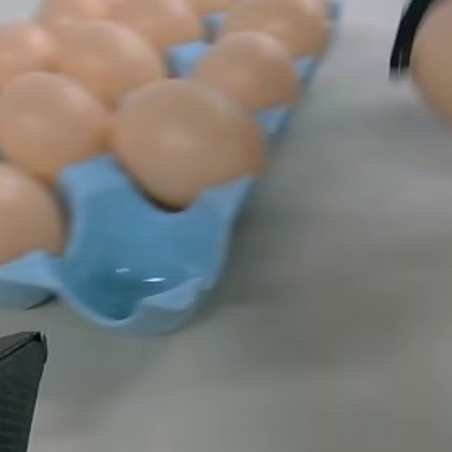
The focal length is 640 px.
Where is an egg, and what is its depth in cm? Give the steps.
Position in the image: (184, 137)
Opposite edges: (124, 165), (245, 109)
Apparent size = √((245 − 124)² + (165 − 109)²) = 133 px
Actual size ≈ 3.7 cm
Depth = focal length × actual size ÷ apparent size = 640 × 3.7 ÷ 133 = 17.8 cm
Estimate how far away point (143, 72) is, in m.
0.21
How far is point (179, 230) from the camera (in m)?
0.17
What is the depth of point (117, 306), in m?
0.17
